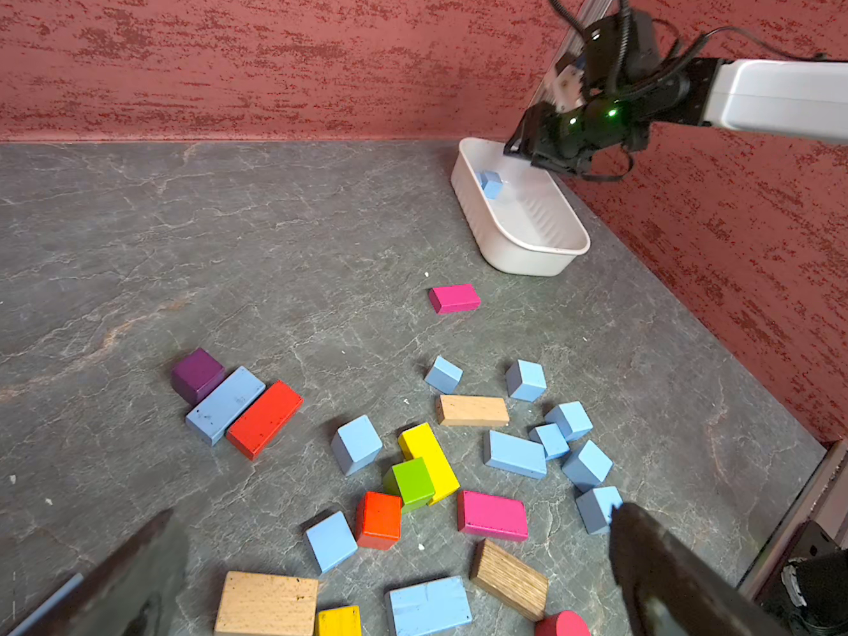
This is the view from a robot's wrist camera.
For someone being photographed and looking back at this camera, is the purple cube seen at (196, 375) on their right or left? right
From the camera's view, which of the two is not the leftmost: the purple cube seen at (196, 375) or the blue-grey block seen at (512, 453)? the blue-grey block
